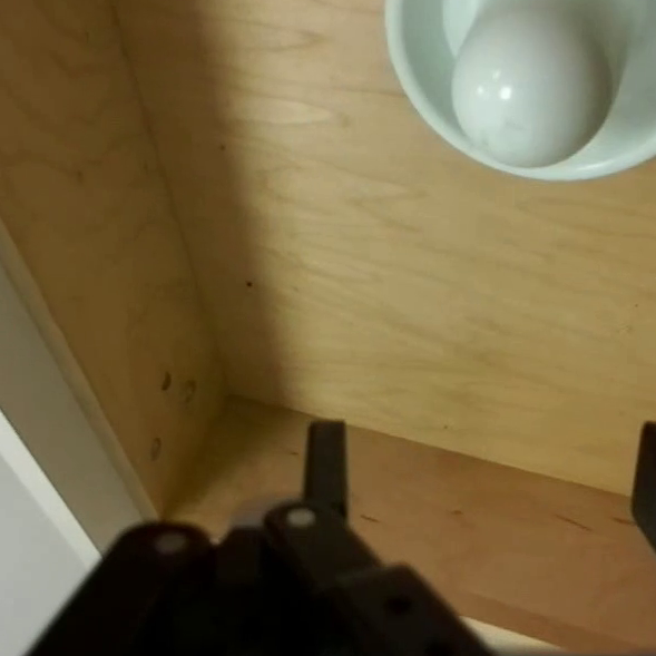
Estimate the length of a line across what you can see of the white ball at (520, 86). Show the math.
Real size ≈ 3.8 cm
Edges: (452, 86), (609, 86)
Apparent size = 609 - 452 = 157 px
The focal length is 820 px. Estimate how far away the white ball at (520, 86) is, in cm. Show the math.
Depth = focal length * real size / apparent size = 820 * 3.8 / 157 = 19.8 cm
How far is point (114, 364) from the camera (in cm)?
35.9
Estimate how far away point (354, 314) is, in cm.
38.1
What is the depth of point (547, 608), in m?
0.39
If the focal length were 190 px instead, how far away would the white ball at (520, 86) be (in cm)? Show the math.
Depth = focal length * real size / apparent size = 190 * 3.8 / 157 = 4.6 cm
